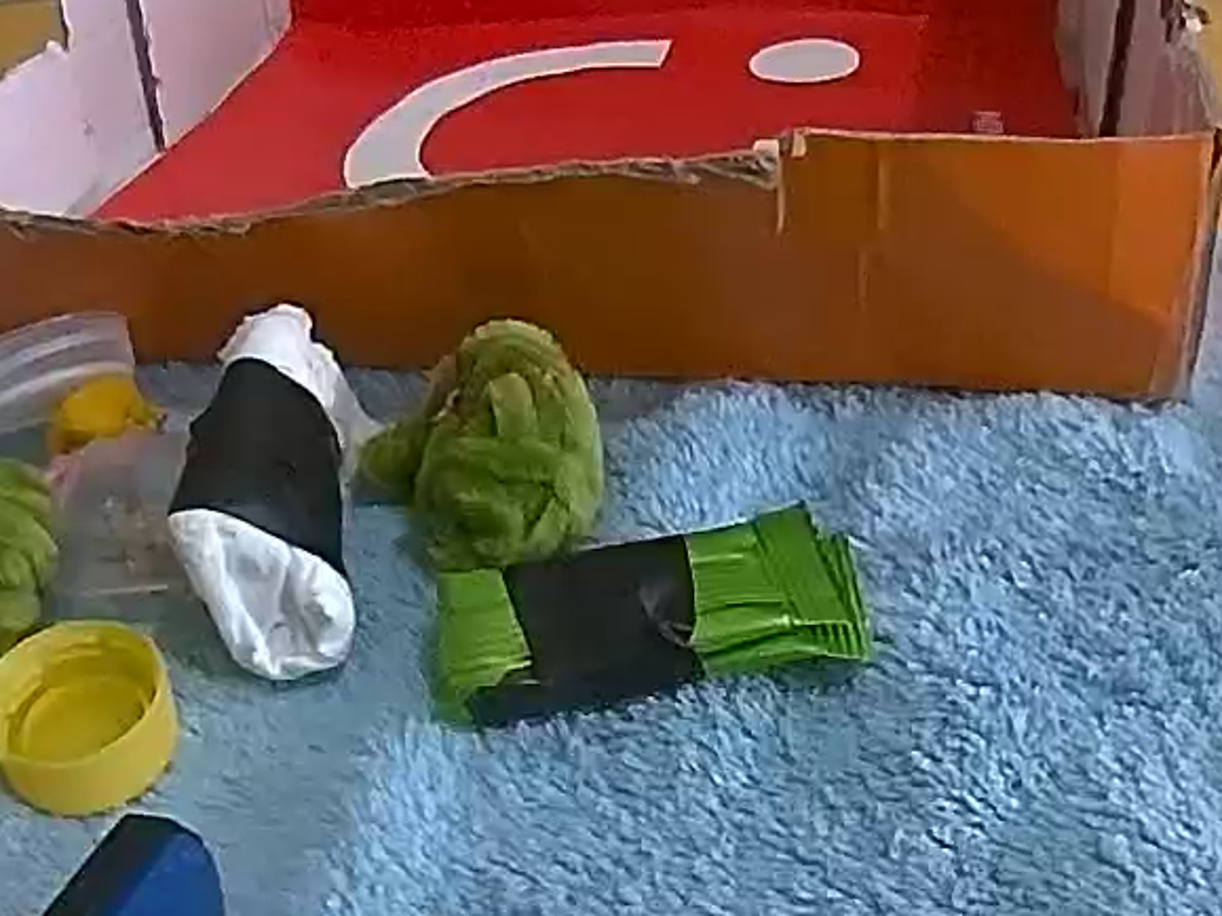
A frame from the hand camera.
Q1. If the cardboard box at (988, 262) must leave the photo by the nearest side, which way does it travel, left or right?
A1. Right

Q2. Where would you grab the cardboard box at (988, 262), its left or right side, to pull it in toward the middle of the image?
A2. Left

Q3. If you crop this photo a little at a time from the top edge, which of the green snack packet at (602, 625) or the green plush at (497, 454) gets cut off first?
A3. The green plush

